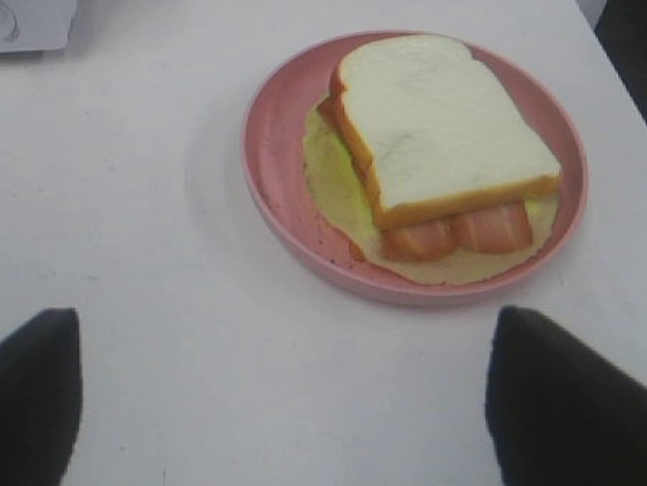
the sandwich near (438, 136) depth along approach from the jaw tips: 291 mm
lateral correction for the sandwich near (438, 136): right
